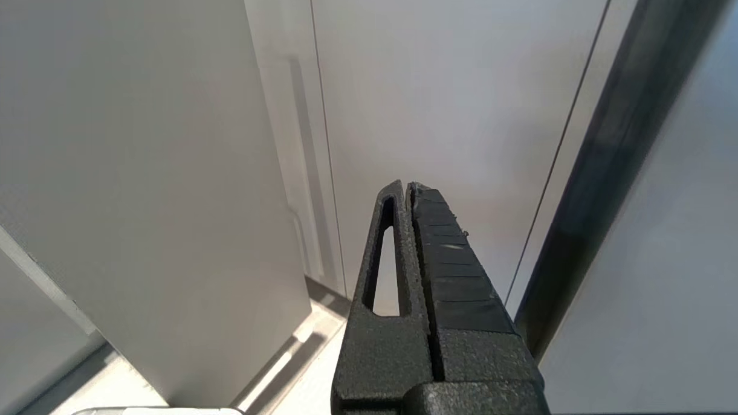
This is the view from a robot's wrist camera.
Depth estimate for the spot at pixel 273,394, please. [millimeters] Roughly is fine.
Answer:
Roughly 791mm from the viewpoint.
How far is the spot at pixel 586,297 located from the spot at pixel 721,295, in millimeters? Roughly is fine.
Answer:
That's roughly 102mm.
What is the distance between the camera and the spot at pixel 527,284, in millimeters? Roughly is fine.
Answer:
It's roughly 530mm from the lens.
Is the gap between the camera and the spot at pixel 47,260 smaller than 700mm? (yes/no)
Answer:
Yes.
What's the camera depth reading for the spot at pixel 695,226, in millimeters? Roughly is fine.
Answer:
That's 273mm.
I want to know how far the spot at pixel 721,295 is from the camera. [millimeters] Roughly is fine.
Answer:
It's roughly 289mm from the lens.
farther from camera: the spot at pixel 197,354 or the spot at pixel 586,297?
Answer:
The spot at pixel 197,354 is further.
